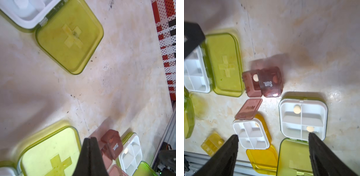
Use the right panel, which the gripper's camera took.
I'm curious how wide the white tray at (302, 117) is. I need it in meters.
Something like 0.068 meters.
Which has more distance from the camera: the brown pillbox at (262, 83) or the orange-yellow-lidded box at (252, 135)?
The orange-yellow-lidded box, I'd say.
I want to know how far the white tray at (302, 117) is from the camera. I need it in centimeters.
The depth is 15.0 centimeters.
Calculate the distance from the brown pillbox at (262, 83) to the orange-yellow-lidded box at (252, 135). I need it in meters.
I'd say 0.108 meters.
